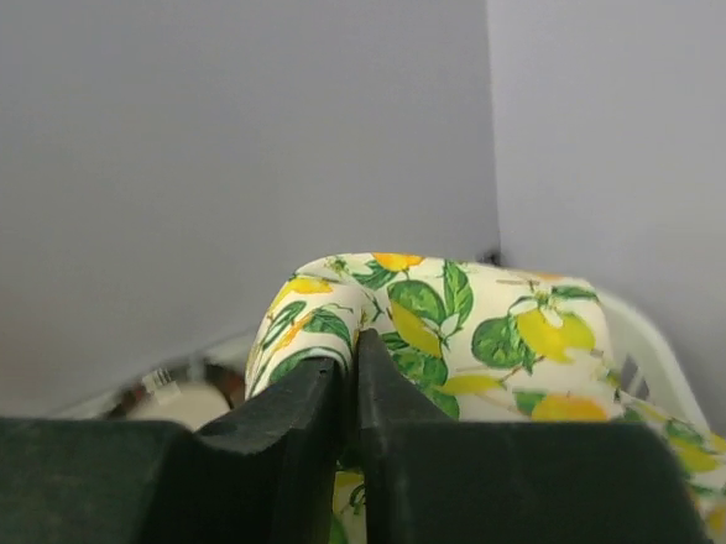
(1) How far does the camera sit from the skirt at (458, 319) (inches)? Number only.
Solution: 7.4
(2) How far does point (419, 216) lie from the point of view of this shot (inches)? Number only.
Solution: 24.8
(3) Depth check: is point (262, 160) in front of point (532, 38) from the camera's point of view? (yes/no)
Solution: no
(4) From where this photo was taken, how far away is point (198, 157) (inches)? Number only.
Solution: 19.9
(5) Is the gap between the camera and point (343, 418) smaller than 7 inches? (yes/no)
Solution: yes
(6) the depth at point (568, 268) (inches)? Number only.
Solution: 20.9
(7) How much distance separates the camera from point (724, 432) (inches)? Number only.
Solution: 15.2
